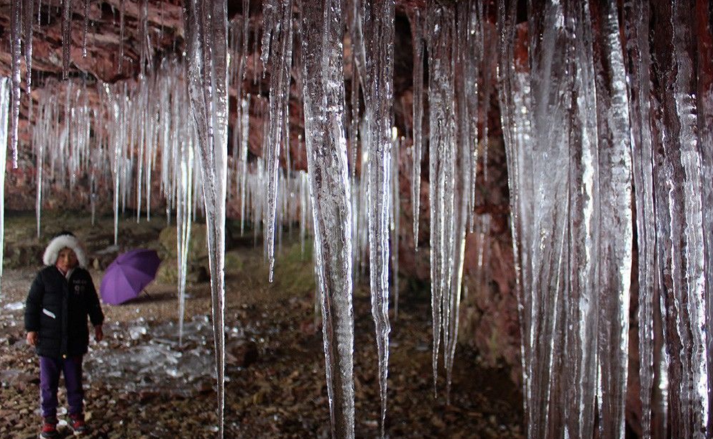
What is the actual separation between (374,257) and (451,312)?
152 centimetres

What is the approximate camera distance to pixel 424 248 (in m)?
9.64

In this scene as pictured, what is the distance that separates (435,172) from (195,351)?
4717 mm

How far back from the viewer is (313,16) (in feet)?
8.29

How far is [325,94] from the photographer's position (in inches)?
101

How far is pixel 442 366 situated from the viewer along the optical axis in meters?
6.46

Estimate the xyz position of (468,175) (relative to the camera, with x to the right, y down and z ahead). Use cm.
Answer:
(83, -32, 351)

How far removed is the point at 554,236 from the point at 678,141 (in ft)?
2.55

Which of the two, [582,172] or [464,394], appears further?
[464,394]

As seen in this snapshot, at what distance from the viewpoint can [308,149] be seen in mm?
2582

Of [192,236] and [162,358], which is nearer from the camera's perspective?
[162,358]

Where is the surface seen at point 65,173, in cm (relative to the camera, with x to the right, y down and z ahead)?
(-825, -132, 1420)

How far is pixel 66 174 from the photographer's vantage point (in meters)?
14.5

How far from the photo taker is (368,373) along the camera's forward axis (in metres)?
6.21

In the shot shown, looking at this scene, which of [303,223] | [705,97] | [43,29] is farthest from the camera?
[303,223]

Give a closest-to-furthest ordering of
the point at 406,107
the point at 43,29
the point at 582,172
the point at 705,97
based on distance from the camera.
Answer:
the point at 705,97 < the point at 582,172 < the point at 43,29 < the point at 406,107

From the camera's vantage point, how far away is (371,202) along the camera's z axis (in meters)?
2.96

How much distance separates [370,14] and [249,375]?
477 cm

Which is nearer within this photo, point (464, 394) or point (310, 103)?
point (310, 103)

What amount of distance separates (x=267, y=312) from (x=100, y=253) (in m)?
6.13

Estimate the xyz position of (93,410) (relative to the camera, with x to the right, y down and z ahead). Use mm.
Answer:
(-2515, 1834, 4851)

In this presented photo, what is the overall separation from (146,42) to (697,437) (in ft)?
16.2

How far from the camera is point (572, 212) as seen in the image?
2.57 metres
